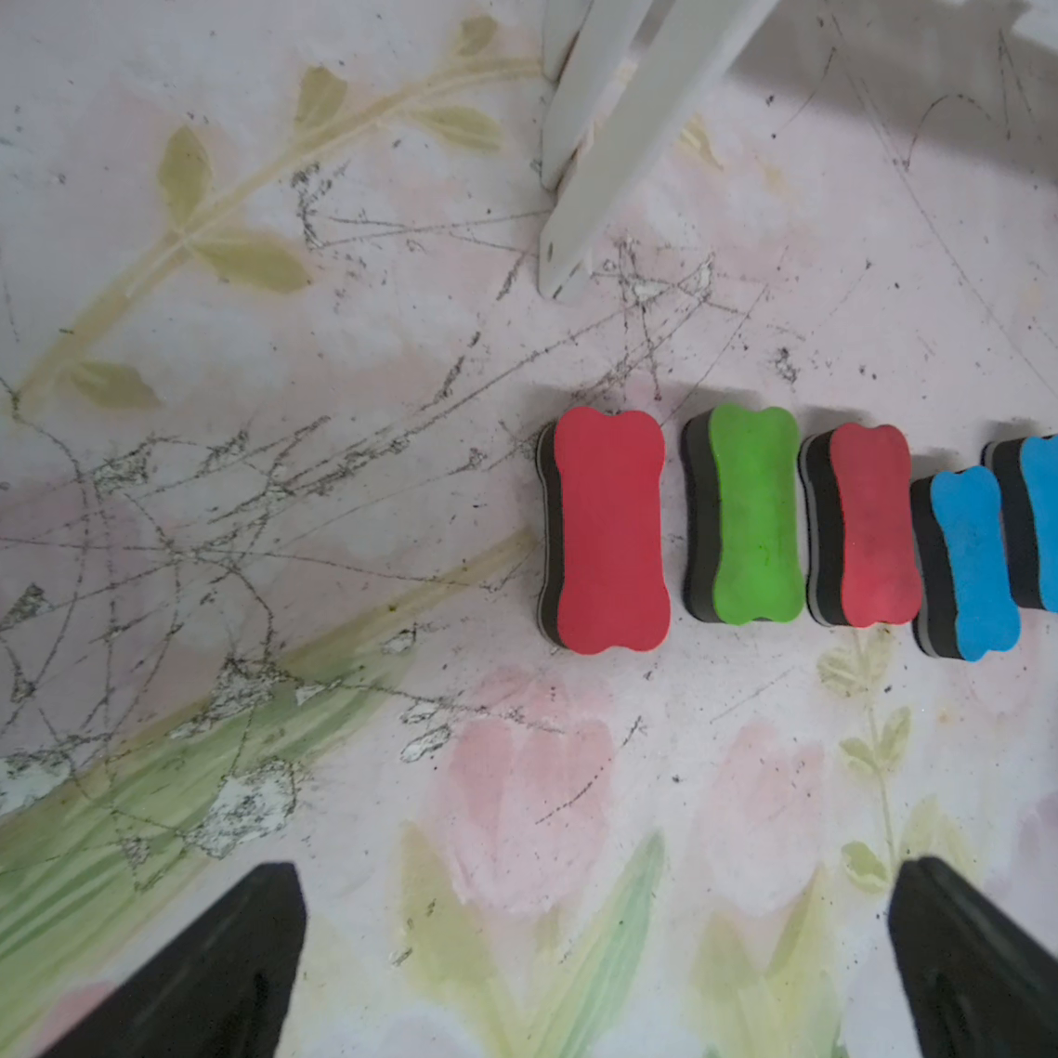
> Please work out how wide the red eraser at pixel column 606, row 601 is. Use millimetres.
36
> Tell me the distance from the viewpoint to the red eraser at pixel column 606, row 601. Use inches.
7.6
